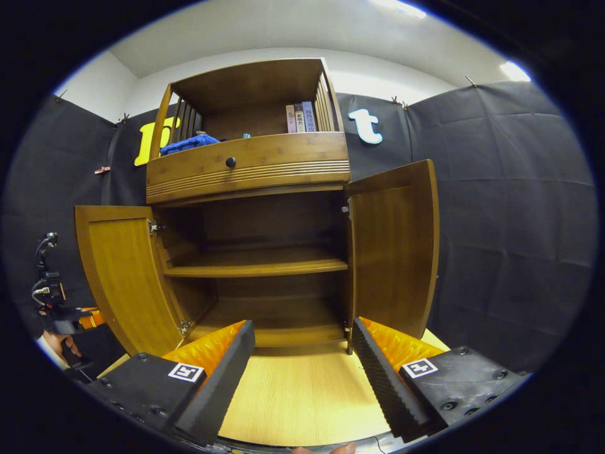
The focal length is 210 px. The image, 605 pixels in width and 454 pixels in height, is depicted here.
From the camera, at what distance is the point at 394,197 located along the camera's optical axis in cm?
28.8

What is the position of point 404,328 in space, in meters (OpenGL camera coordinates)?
(0.172, -0.190, -0.265)

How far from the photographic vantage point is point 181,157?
445 mm

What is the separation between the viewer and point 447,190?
2.883ft

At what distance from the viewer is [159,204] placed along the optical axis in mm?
462

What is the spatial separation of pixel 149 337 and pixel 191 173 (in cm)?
50.7

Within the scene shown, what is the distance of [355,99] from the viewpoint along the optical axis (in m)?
1.055

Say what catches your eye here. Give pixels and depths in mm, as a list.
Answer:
- brown wooden shoe cabinet (246, 167): 459 mm
- blue cloth (187, 143): 465 mm

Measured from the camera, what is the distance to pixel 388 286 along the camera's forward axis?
32.7 cm

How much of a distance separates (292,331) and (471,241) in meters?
0.951

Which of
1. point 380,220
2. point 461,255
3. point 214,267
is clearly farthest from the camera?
point 461,255

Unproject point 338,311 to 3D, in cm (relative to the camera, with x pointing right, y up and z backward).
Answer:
(14.5, -37.9, -71.8)

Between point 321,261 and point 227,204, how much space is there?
0.531 m

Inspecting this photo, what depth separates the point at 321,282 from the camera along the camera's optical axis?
0.900m

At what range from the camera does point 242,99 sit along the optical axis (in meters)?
0.726

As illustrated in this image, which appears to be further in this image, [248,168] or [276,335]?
[276,335]

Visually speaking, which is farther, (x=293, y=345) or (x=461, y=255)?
(x=461, y=255)

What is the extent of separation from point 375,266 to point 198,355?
36.2 centimetres
